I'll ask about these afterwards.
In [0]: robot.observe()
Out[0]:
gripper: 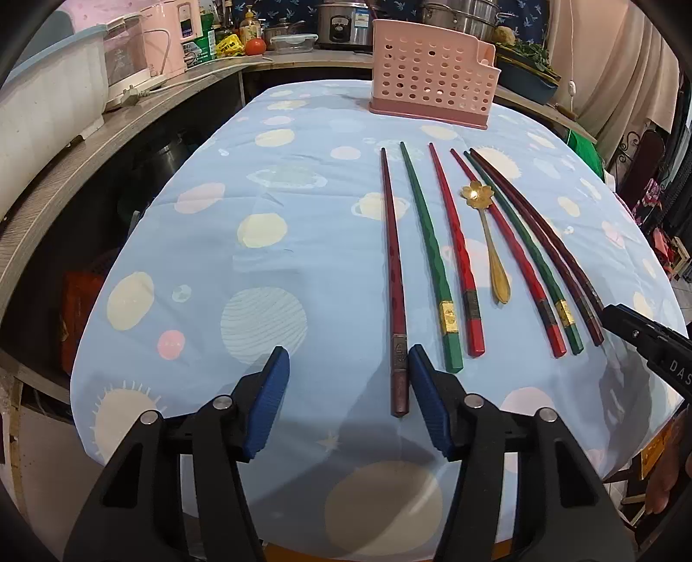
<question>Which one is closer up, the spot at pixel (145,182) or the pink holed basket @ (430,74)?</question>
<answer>Comparing how far the spot at pixel (145,182) and the pink holed basket @ (430,74) are from the camera, the nearer is the pink holed basket @ (430,74).</answer>
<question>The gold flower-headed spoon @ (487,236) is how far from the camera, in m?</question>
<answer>Seen from the camera, the gold flower-headed spoon @ (487,236) lies at a depth of 0.18 meters.</answer>
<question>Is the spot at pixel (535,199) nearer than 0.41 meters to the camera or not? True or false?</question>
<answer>True</answer>
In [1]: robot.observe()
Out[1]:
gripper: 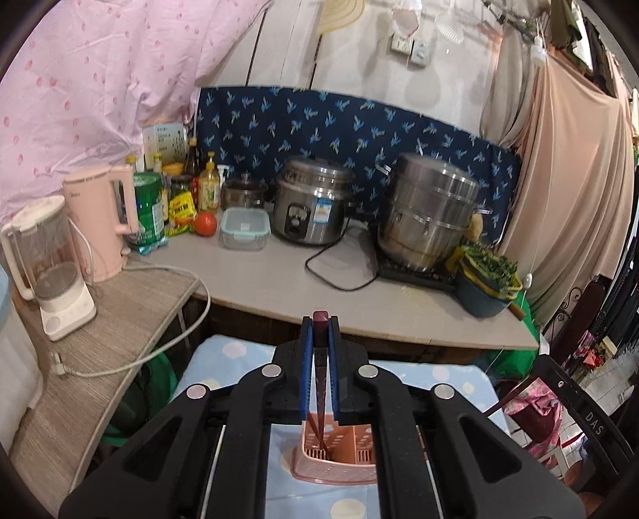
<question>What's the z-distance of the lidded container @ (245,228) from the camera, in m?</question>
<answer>By my estimate, the lidded container @ (245,228) is 0.67 meters from the camera.</answer>
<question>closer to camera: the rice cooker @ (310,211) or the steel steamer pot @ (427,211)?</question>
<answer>In the comparison between the rice cooker @ (310,211) and the steel steamer pot @ (427,211), the closer to the camera is the steel steamer pot.</answer>
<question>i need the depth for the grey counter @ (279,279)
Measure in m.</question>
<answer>The grey counter @ (279,279) sits 0.61 meters from the camera.</answer>
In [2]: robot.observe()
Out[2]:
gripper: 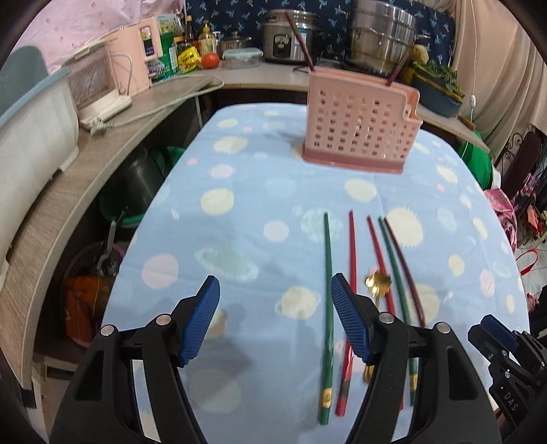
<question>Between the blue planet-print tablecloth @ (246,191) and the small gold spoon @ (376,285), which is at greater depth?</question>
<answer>Between the blue planet-print tablecloth @ (246,191) and the small gold spoon @ (376,285), the one lying at greater depth is the blue planet-print tablecloth.</answer>
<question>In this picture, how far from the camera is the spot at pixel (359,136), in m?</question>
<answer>From the viewpoint of this photo, the spot at pixel (359,136) is 0.27 meters away.</answer>
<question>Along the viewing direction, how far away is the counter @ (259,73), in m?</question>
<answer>The camera is separated from the counter @ (259,73) by 0.58 meters.</answer>
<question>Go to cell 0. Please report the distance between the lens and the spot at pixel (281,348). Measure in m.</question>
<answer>The range from the camera to the spot at pixel (281,348) is 0.11 meters.</answer>
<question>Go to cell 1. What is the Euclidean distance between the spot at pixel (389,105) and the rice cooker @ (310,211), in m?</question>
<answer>Taking depth into account, the spot at pixel (389,105) and the rice cooker @ (310,211) are 0.53 meters apart.</answer>
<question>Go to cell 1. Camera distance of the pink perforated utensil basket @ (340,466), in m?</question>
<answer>Seen from the camera, the pink perforated utensil basket @ (340,466) lies at a depth of 0.19 meters.</answer>
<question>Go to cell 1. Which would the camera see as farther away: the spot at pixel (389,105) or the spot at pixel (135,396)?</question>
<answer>Comparing the spot at pixel (135,396) and the spot at pixel (389,105), the more distant object is the spot at pixel (389,105).</answer>
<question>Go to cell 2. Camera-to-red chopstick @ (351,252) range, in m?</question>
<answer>The range from the camera to the red chopstick @ (351,252) is 0.22 meters.</answer>
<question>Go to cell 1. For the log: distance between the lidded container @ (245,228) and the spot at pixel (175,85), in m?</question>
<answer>The straight-line distance between the lidded container @ (245,228) and the spot at pixel (175,85) is 0.63 meters.</answer>
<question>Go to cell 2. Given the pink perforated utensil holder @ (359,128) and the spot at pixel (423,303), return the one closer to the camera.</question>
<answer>When the pink perforated utensil holder @ (359,128) and the spot at pixel (423,303) are compared by distance to the camera, the closer is the spot at pixel (423,303).</answer>
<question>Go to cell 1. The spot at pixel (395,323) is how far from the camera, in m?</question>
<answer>The spot at pixel (395,323) has a depth from the camera of 0.56 meters.</answer>
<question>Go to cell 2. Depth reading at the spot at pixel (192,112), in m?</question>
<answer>The camera is separated from the spot at pixel (192,112) by 0.56 meters.</answer>
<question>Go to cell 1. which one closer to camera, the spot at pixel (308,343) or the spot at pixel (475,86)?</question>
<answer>Comparing the spot at pixel (308,343) with the spot at pixel (475,86), the nearer to the camera is the spot at pixel (308,343).</answer>
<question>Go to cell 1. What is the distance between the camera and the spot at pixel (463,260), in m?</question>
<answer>The spot at pixel (463,260) sits 0.67 meters from the camera.</answer>
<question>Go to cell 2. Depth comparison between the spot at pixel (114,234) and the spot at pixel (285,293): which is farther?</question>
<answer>Between the spot at pixel (114,234) and the spot at pixel (285,293), the greater distance from the camera belongs to the spot at pixel (114,234).</answer>
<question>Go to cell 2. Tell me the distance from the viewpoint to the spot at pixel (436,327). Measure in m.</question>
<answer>The distance between the camera and the spot at pixel (436,327) comes out to 0.06 meters.</answer>
